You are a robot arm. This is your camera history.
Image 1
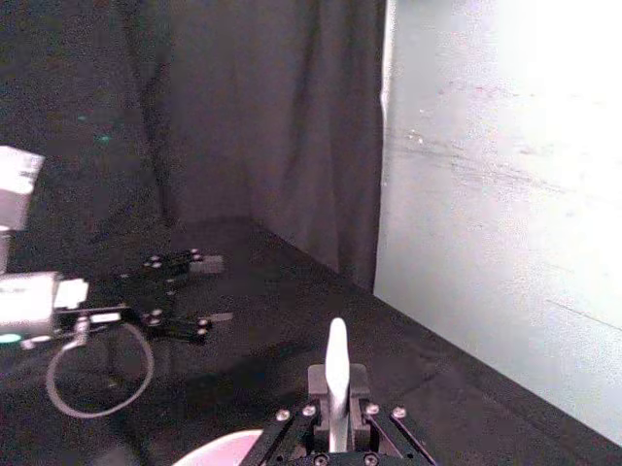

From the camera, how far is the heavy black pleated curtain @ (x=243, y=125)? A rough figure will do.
810 mm

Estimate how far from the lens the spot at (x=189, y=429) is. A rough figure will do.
361 mm

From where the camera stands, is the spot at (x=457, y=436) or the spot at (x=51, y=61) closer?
The spot at (x=457, y=436)

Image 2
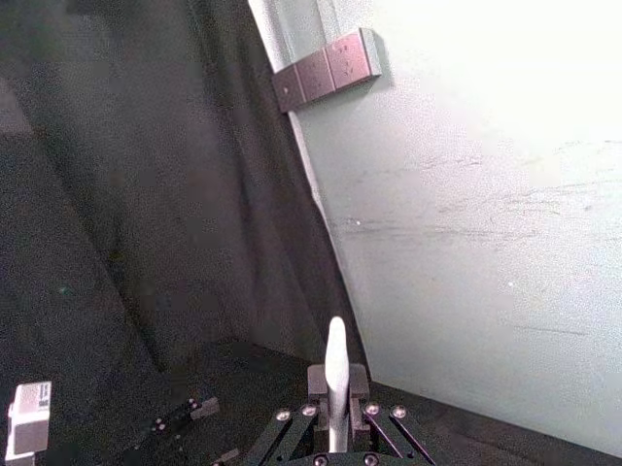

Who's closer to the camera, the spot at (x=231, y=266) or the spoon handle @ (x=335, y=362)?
The spoon handle @ (x=335, y=362)

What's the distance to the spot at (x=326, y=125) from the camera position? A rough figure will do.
878 mm

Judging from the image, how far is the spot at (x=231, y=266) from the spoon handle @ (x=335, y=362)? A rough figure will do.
808 mm

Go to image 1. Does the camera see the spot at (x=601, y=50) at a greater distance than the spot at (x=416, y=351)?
Yes

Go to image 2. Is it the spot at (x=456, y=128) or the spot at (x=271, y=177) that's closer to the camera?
The spot at (x=456, y=128)

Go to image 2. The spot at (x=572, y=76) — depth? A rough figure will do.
547 mm

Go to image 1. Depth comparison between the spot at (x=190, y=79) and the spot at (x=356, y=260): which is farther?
The spot at (x=356, y=260)

